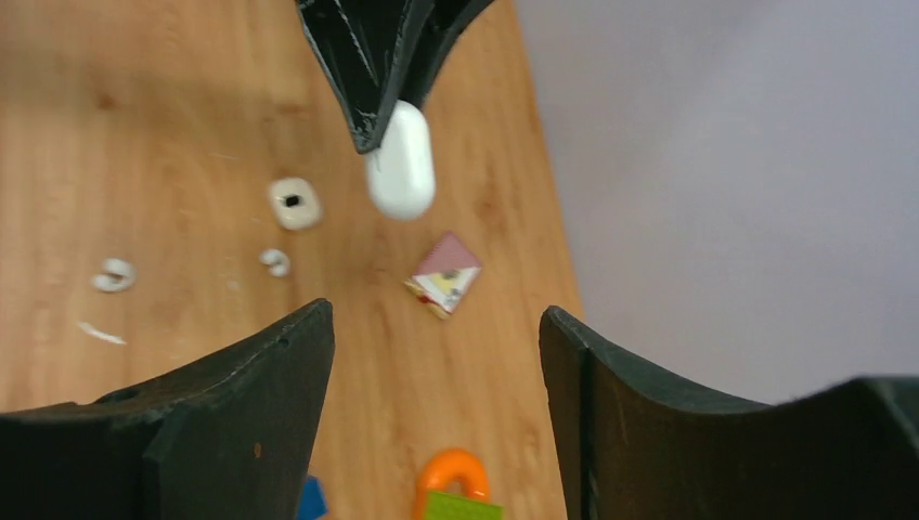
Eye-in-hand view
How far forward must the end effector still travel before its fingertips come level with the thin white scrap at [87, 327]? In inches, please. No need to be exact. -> 4 in
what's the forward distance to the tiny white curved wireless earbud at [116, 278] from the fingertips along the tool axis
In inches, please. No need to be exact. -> 6 in
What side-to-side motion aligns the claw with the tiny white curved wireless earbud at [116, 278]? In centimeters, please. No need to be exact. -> left by 28 cm
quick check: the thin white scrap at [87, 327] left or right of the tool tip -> left
